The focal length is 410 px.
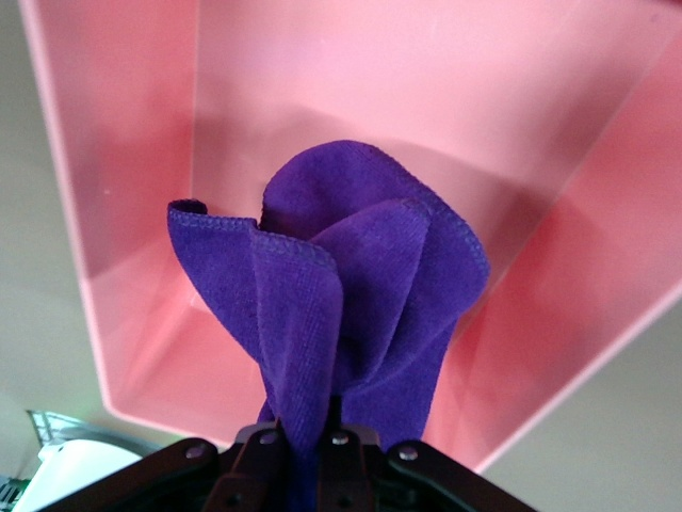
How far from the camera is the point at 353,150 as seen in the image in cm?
19.7

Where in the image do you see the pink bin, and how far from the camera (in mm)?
(128, 256), 227 mm

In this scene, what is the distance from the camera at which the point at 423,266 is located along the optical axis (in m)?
0.165

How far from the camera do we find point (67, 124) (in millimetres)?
152

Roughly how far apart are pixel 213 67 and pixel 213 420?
227 mm

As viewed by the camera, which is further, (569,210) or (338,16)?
(569,210)

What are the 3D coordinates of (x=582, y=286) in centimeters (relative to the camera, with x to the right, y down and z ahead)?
(11.4, 1.4, 19.6)

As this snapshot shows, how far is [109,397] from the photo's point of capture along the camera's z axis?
0.266 meters

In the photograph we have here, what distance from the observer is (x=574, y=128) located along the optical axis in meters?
0.215

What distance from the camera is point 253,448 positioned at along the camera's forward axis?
11.4cm

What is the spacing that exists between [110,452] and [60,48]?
1.737 feet

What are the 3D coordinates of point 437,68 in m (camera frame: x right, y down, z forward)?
(0.047, -0.095, 0.207)

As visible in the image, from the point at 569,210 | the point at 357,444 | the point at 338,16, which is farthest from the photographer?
the point at 569,210

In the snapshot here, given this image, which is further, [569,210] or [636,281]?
[569,210]

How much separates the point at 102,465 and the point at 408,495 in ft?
1.785

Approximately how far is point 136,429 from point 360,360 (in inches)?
18.35

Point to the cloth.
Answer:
(341,309)

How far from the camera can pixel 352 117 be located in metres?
0.228

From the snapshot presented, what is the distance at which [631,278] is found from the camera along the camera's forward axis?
168 millimetres
